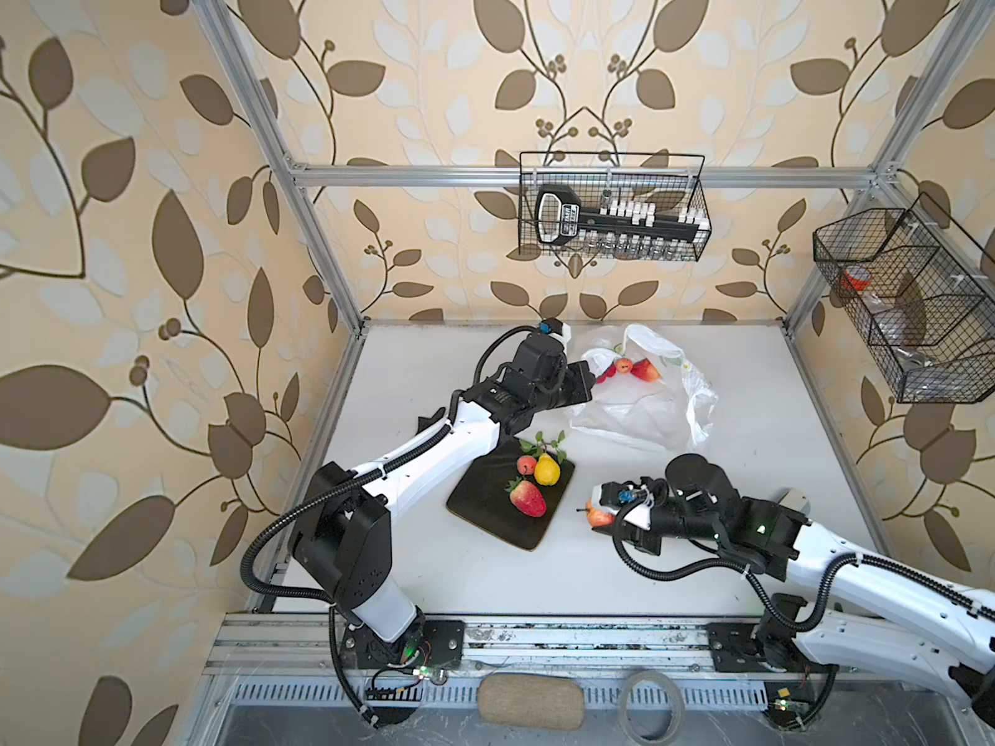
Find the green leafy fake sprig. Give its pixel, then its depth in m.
(538, 447), 0.963 m
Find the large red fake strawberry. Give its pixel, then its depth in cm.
(528, 499), 86.7 cm
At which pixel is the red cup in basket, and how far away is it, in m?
(856, 275), 0.890 m
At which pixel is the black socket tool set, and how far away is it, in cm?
(627, 226), 84.7 cm
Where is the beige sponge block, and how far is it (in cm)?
(531, 694), 68.1 cm
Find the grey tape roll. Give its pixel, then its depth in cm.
(624, 693), 70.7 cm
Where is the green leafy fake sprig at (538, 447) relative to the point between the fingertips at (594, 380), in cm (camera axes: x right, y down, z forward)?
-10.3, 14.6, 13.9
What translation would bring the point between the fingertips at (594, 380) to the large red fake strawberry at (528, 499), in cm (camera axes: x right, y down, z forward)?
-12.0, 22.7, 4.3
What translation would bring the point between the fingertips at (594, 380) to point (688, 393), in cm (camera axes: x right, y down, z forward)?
15.3, 2.2, -5.1
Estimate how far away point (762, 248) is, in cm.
108.9
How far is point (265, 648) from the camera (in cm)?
76.8
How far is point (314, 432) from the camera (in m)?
1.077
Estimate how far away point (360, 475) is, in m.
0.466
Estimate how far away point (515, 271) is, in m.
1.134
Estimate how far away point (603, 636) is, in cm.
76.5
